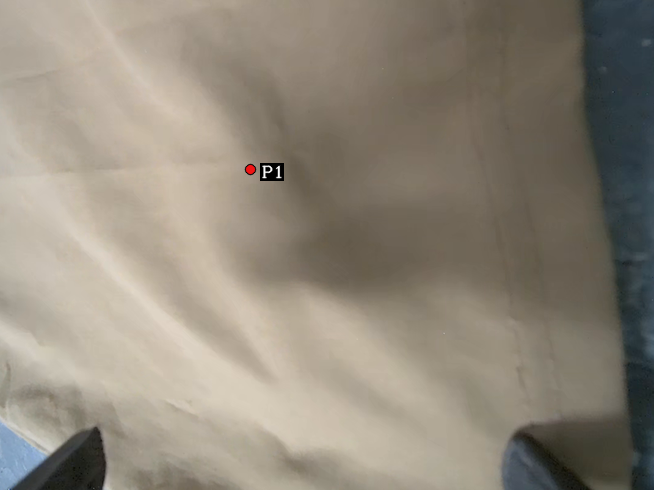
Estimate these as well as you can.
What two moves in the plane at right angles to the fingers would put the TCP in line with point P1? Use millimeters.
left by 14, then up by 48
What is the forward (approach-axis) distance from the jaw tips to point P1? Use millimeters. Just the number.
45
